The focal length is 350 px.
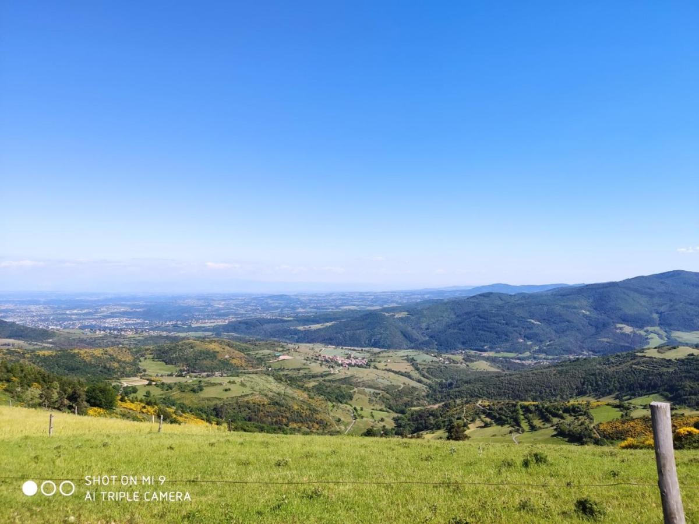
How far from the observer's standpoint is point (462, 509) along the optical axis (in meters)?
10.3

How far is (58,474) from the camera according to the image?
13258mm

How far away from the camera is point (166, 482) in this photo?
1262cm

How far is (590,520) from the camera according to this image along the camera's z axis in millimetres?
9375

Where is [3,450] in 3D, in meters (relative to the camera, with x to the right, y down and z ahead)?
(-16.58, 9.02, 16.88)

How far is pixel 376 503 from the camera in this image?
424 inches

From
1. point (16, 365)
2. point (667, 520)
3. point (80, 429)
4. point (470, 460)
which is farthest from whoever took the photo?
point (16, 365)

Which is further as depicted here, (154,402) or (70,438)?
(154,402)

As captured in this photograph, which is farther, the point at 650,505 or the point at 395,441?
the point at 395,441

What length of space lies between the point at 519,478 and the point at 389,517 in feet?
23.2

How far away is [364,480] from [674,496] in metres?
9.54

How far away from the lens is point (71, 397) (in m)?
51.8

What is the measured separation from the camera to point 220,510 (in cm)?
996

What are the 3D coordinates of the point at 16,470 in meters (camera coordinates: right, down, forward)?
(-12.64, 7.93, 13.38)

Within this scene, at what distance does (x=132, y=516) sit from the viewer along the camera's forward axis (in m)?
9.55

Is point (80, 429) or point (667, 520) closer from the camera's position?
point (667, 520)

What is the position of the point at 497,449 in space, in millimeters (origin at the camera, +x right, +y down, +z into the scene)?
(9317, 11770, 22156)

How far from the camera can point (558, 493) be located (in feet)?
38.6

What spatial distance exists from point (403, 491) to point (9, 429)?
1026 inches

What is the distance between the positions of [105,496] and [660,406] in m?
15.0

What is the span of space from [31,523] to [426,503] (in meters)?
10.4

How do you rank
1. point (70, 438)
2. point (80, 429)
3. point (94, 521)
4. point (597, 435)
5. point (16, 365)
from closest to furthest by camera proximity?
point (94, 521)
point (70, 438)
point (80, 429)
point (597, 435)
point (16, 365)

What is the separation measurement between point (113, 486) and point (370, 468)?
9.69 metres
